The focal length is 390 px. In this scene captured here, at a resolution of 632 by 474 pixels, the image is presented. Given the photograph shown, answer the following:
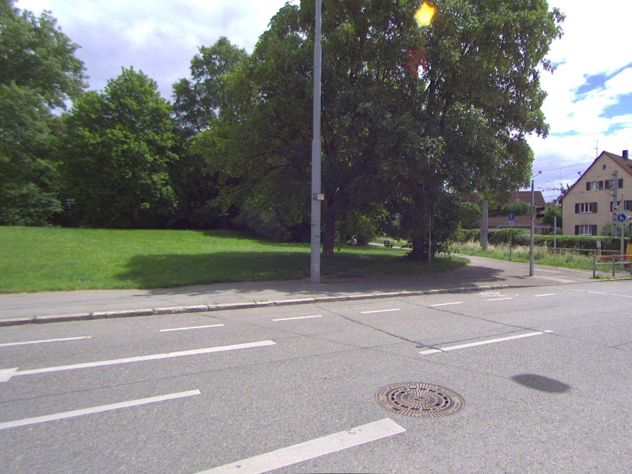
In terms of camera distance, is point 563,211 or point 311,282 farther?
point 563,211

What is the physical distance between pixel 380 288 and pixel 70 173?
1307 inches

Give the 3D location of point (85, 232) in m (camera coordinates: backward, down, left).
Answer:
(-27.71, -0.33, 15.66)

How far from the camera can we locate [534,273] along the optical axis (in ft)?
51.7

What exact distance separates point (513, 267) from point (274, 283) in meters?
12.6

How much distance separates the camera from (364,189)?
13479 mm

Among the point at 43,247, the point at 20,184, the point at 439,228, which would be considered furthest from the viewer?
the point at 20,184

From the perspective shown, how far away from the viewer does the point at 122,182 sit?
3389 cm

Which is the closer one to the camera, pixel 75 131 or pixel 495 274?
pixel 495 274

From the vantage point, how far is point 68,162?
34.2 metres

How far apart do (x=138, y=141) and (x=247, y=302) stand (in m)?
31.0

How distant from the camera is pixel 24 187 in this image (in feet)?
128

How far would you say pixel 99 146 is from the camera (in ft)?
110

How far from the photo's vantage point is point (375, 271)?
48.2 feet

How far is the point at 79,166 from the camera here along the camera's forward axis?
34.5 meters

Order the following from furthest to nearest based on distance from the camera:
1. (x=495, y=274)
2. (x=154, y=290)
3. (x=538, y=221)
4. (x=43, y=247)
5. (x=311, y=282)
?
1. (x=538, y=221)
2. (x=43, y=247)
3. (x=495, y=274)
4. (x=311, y=282)
5. (x=154, y=290)

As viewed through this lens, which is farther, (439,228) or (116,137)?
(116,137)

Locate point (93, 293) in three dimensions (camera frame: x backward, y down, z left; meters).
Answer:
(-9.49, 1.26, 5.17)

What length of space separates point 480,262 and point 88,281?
57.8 ft

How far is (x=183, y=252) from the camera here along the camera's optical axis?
18.2 m

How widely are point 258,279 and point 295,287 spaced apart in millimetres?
1929

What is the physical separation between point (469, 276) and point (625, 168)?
4726 cm

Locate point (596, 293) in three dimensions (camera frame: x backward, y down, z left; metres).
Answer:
(-10.71, 1.58, -8.12)
